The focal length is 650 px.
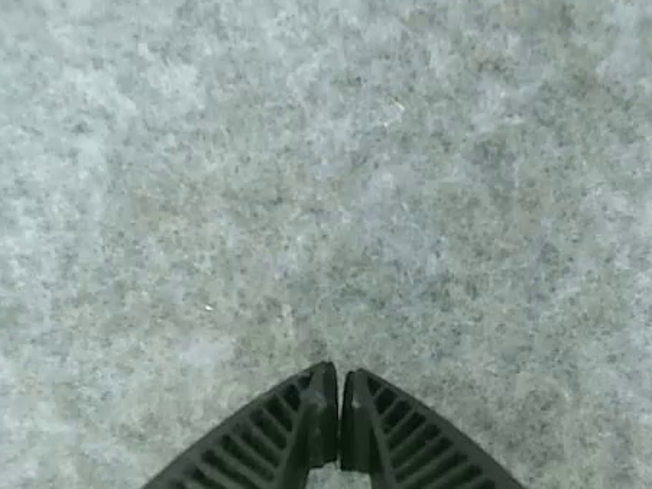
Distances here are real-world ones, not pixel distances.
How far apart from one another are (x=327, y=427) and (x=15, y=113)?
8.9 cm

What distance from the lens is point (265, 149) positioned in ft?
0.453

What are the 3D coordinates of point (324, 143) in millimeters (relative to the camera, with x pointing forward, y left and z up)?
(138, 0, 21)

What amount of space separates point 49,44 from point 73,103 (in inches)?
0.51

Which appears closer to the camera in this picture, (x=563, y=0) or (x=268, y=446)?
(x=268, y=446)

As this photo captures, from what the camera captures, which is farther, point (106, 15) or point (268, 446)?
point (106, 15)

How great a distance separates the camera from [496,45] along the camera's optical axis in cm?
14.0

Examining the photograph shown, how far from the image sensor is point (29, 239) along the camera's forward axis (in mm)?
137

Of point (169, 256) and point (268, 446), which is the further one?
point (169, 256)

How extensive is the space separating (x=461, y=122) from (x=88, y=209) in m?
0.078

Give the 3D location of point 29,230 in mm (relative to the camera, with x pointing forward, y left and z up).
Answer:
(137, 59, 2)

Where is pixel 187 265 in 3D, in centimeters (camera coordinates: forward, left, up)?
(13.6, 2.8, -0.4)

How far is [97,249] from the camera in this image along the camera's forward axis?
137 millimetres

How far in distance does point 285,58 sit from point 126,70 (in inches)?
1.27

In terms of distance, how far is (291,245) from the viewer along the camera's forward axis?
0.446 feet

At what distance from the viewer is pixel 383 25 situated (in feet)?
0.461

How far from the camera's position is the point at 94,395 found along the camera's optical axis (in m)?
0.133

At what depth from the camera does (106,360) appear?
0.440ft

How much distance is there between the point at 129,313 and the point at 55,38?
0.058 meters

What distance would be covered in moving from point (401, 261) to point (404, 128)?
2.8 cm

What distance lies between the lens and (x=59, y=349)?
0.135 m
